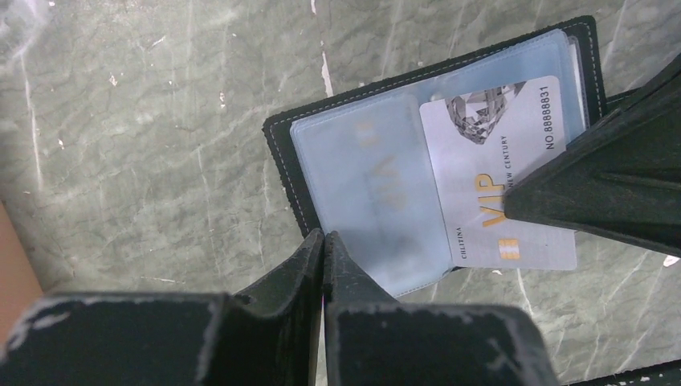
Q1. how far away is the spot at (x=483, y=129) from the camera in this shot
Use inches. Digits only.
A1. 5.7

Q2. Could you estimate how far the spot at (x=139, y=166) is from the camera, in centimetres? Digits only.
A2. 16.1

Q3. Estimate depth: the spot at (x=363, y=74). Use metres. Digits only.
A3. 0.158

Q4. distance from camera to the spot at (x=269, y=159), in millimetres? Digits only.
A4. 165

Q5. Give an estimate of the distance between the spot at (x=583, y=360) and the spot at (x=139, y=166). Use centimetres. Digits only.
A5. 27.3

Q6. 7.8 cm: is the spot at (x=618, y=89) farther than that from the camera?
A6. Yes.

